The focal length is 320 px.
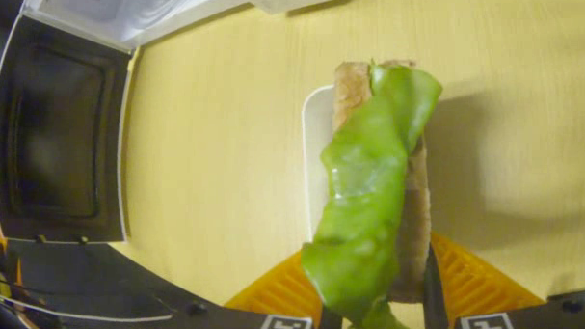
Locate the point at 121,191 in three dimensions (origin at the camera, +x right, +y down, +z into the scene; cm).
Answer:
(-30.7, 6.8, 48.3)

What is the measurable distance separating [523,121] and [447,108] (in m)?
0.061

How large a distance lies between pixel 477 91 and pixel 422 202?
0.137m

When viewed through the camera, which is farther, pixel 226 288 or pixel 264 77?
pixel 226 288

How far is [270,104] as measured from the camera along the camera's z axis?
0.303m

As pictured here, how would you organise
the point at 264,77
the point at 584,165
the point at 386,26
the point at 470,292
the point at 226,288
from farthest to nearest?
the point at 226,288 > the point at 264,77 > the point at 386,26 > the point at 584,165 > the point at 470,292

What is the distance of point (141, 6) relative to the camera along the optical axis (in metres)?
0.411

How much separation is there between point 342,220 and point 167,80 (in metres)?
0.409

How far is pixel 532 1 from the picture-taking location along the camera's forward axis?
0.156m

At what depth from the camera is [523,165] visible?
173 millimetres

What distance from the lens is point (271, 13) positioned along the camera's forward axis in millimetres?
281

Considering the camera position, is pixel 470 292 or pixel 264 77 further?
pixel 264 77

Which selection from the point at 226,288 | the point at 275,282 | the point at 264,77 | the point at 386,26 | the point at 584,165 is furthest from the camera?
the point at 226,288

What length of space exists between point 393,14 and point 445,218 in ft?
0.662

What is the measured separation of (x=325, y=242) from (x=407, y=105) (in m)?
0.066

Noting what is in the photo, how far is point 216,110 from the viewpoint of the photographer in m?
0.350

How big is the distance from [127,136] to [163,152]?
13.7cm

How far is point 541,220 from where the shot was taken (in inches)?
6.48

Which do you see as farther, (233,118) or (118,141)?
(118,141)

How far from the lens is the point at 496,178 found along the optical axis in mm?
185

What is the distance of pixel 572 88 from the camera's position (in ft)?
0.479

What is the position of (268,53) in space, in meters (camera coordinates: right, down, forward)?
(-0.030, -0.131, 0.308)

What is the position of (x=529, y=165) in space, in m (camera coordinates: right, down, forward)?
(0.165, 0.008, 0.170)
